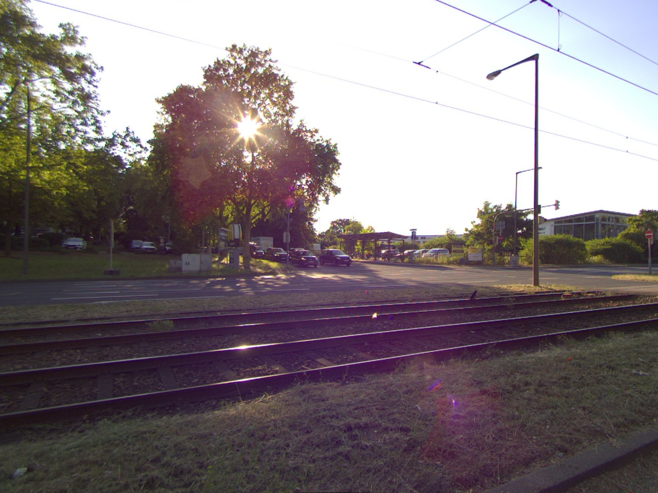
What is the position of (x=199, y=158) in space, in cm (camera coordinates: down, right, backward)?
(-636, -969, -3065)

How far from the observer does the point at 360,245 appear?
60.6 m

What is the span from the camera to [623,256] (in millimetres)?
58490

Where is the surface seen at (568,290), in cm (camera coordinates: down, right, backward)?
(159, 900, -1498)

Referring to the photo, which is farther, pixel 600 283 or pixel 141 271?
pixel 141 271

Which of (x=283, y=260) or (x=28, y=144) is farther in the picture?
(x=283, y=260)

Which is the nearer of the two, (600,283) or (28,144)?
(600,283)

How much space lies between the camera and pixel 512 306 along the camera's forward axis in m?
11.5

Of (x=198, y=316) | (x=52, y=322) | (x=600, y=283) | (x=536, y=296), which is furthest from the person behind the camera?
(x=600, y=283)

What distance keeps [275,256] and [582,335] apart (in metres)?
39.9

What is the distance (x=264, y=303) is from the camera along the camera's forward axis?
10531 mm

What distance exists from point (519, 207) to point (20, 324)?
4797 centimetres

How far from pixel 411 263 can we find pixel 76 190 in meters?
28.0

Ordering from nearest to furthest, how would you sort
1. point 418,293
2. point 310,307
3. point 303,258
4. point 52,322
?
point 52,322 → point 310,307 → point 418,293 → point 303,258

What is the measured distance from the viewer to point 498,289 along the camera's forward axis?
15.1 m

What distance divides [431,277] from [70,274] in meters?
20.1

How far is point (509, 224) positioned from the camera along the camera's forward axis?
46.8 metres

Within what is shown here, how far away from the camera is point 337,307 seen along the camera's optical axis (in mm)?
10654

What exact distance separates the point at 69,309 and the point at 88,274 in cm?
1648

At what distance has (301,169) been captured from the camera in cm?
3597

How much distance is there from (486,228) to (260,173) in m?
25.9

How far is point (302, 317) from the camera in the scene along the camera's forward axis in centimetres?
867

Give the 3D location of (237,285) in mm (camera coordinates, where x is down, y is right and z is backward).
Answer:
(1606, -3967, -17566)
